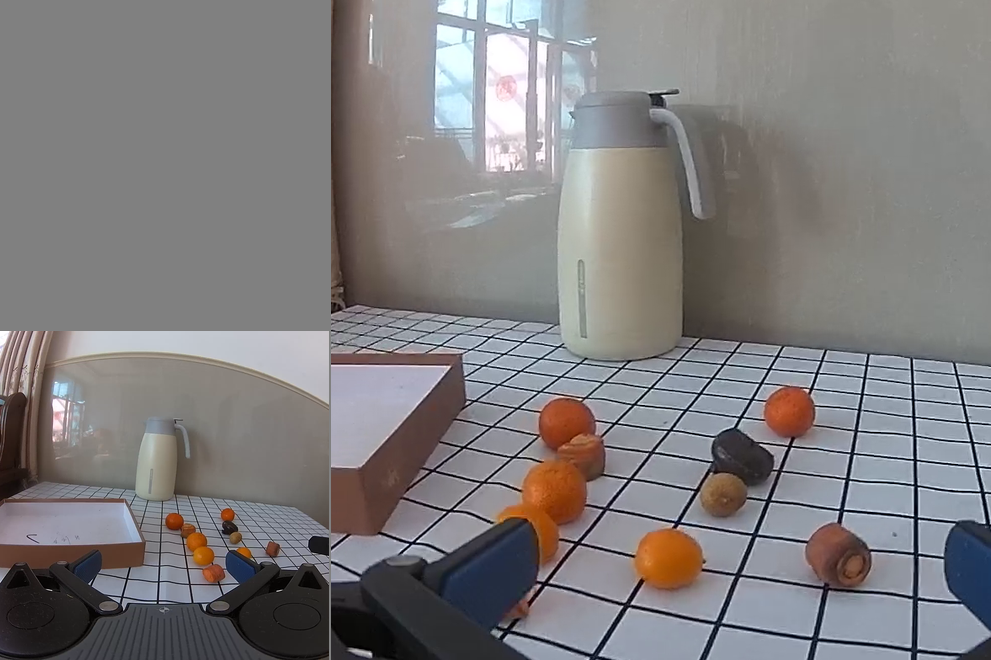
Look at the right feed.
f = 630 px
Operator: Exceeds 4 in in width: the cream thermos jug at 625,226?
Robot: Yes
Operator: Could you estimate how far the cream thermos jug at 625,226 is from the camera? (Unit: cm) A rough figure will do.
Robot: Its depth is about 59 cm.
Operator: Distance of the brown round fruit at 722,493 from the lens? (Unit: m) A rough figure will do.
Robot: The camera is 0.37 m from the brown round fruit at 722,493.
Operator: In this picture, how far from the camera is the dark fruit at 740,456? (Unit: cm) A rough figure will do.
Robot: That's 40 cm.
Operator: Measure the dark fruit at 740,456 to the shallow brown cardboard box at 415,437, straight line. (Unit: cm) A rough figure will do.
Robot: 23 cm or so.
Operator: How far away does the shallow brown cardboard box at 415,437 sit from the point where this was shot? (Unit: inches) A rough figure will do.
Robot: 16 in from the camera.
